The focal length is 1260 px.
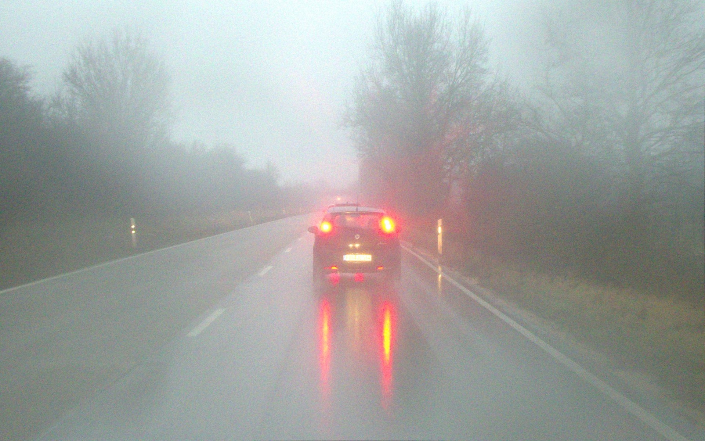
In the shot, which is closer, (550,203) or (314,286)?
(314,286)

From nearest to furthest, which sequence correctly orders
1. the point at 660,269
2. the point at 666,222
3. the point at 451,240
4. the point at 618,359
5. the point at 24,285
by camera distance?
the point at 618,359, the point at 24,285, the point at 660,269, the point at 666,222, the point at 451,240

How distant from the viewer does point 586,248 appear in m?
30.4

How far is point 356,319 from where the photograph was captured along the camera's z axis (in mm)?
22671

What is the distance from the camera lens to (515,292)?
2144 cm

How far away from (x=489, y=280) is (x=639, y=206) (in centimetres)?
450

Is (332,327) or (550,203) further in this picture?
(550,203)

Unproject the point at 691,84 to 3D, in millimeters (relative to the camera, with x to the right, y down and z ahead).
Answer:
(8382, -3198, 30903)

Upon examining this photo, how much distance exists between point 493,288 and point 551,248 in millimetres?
11309

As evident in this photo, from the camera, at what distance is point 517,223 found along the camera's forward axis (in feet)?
114

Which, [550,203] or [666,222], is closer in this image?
[666,222]

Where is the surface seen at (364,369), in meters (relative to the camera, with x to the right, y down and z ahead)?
(0.25, 2.76, 22.72)

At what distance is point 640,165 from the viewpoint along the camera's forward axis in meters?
30.9

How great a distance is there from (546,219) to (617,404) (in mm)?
25292

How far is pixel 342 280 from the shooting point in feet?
74.3

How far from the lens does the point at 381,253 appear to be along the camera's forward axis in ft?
74.5

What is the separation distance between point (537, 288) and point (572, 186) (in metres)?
15.7

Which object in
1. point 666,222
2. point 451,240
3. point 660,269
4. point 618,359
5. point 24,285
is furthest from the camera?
point 451,240

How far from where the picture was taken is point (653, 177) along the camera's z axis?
30679 mm

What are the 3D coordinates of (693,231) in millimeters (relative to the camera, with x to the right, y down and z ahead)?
(7183, 319, 26331)

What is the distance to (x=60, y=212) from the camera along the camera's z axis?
42499 millimetres

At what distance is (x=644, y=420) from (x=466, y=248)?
29.1 m

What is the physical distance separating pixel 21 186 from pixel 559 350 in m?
27.0
